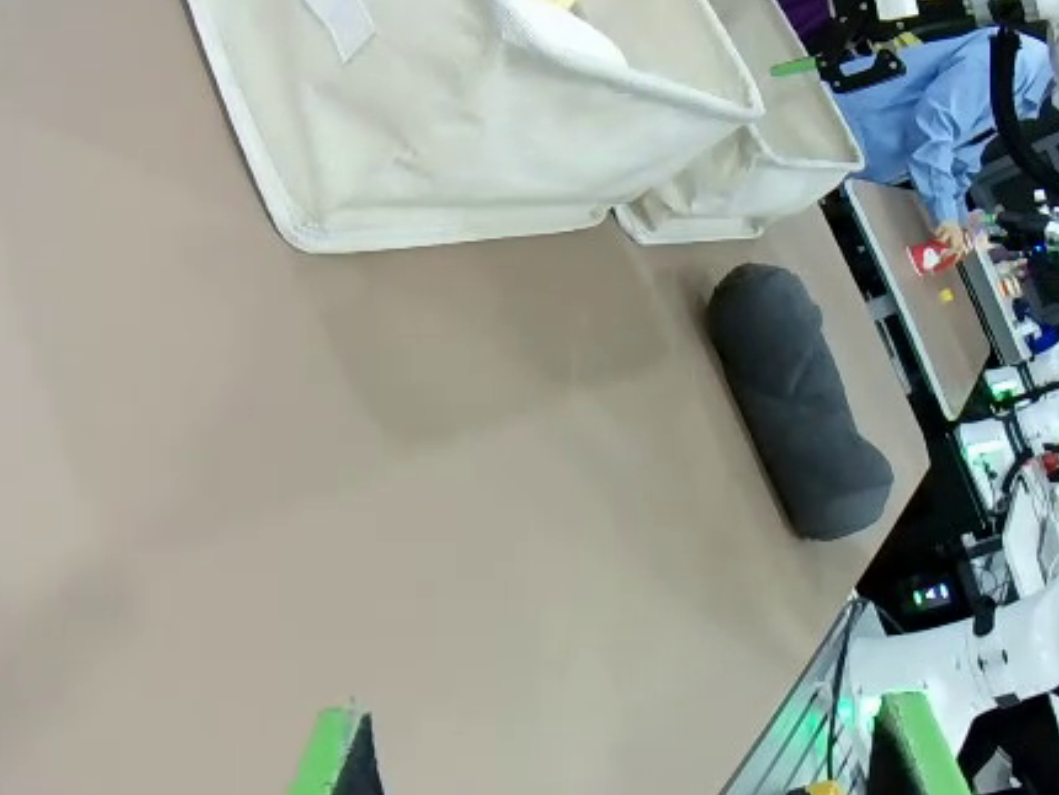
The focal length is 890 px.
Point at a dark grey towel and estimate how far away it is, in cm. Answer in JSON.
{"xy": [804, 395], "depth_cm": 62.4}
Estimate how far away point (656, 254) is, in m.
0.631
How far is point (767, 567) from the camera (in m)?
0.604
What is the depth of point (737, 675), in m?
0.519
